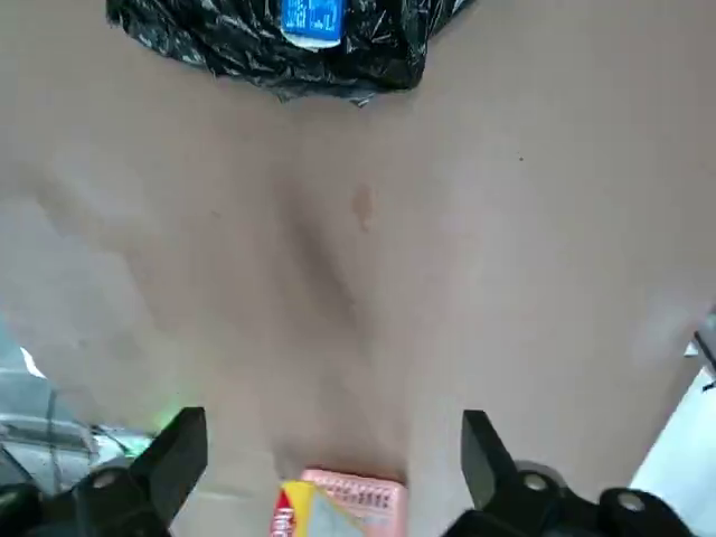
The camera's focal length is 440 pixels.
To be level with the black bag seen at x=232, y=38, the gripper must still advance 31.3 centimeters.
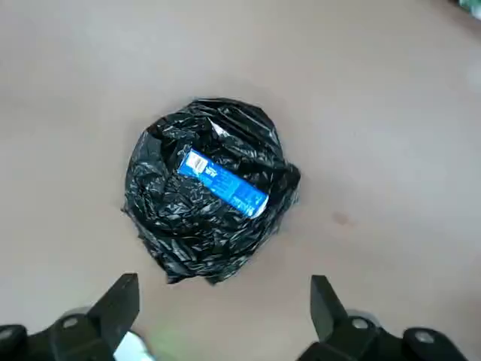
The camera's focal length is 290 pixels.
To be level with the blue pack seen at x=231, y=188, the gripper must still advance 41.0 centimeters.
